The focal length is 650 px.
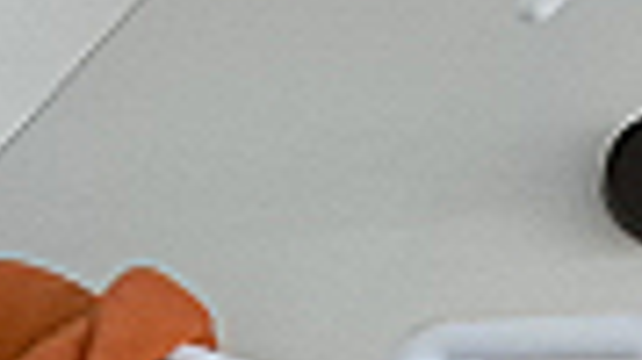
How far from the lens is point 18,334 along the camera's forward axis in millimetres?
130

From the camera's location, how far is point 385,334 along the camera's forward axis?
0.654 ft

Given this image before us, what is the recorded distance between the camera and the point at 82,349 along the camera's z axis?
0.384 ft

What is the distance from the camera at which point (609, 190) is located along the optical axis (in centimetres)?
19.1

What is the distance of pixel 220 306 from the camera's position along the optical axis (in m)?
0.225

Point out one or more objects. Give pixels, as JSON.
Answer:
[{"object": "white hanger", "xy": [609, 334]}]

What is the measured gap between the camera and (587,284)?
0.611 feet
